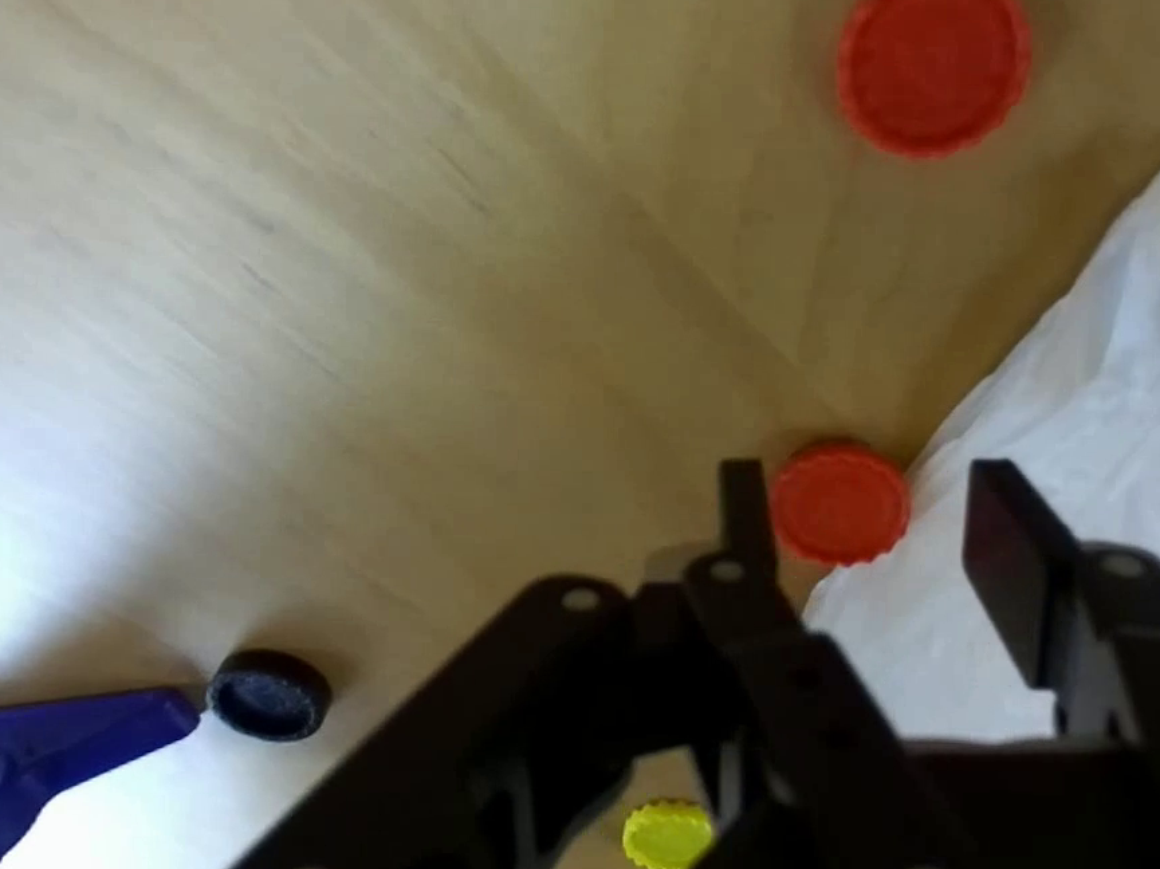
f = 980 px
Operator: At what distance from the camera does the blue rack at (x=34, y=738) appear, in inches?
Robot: About 10.4 inches.
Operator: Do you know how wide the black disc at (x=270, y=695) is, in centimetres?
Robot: About 3.1 centimetres.
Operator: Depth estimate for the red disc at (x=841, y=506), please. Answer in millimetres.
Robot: About 224 millimetres.
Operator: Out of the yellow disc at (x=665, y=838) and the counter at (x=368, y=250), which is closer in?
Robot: The counter.
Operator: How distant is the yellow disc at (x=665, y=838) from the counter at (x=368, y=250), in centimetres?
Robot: About 20.8 centimetres.
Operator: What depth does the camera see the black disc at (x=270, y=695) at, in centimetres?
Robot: About 26.9 centimetres.
